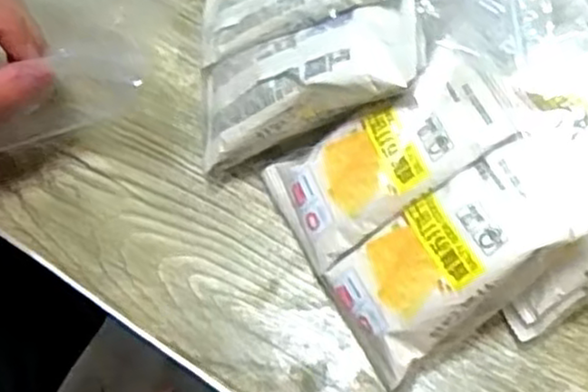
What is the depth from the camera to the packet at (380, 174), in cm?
35.2
